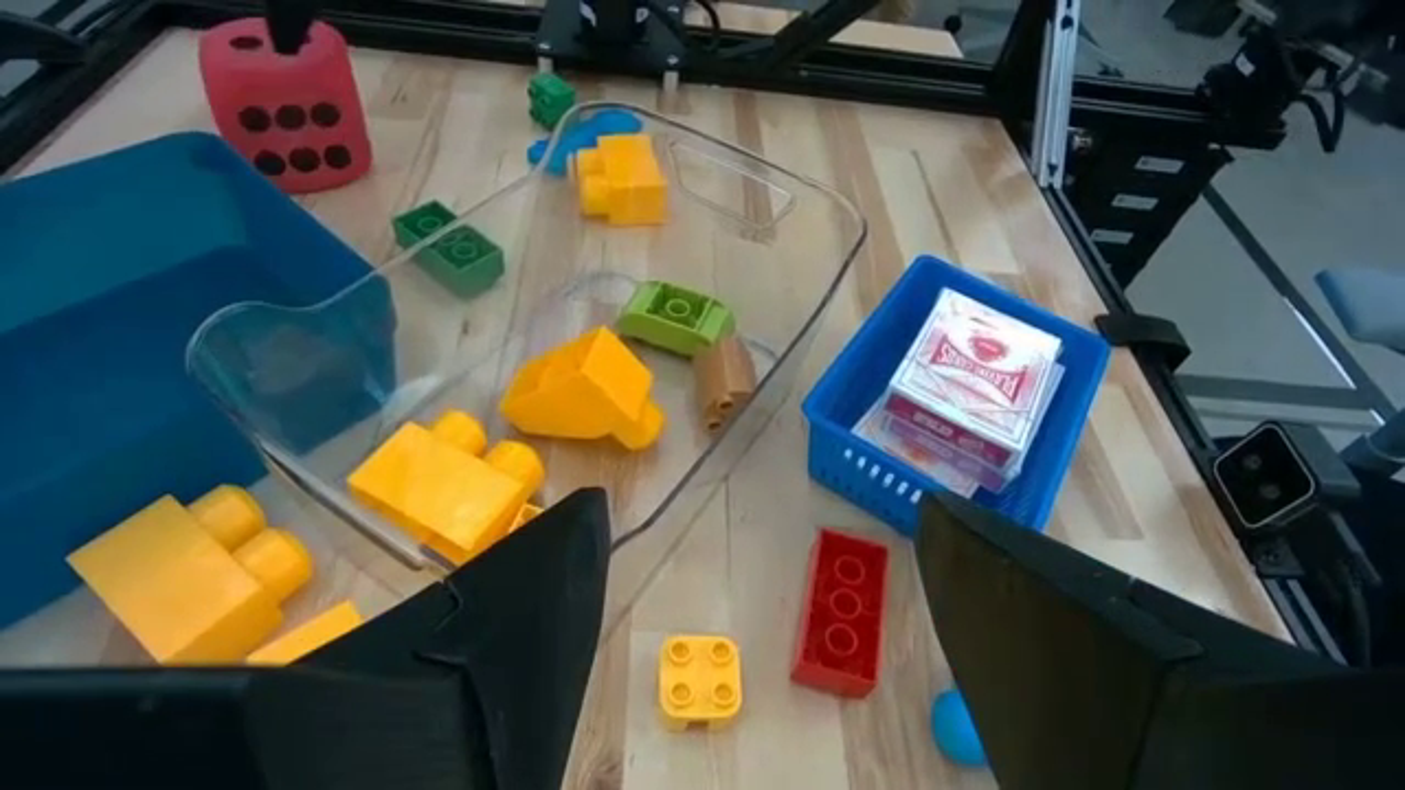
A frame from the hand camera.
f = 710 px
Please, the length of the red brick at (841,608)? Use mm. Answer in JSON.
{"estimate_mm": 67}
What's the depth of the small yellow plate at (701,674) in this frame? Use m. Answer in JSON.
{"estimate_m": 0.276}
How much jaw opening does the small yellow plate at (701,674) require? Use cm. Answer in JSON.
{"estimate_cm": 3.2}
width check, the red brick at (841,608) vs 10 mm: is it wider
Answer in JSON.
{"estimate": true}
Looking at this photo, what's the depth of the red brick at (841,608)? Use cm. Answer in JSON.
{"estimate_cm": 30.4}
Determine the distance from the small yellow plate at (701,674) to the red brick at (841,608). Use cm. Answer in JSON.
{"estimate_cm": 6.8}
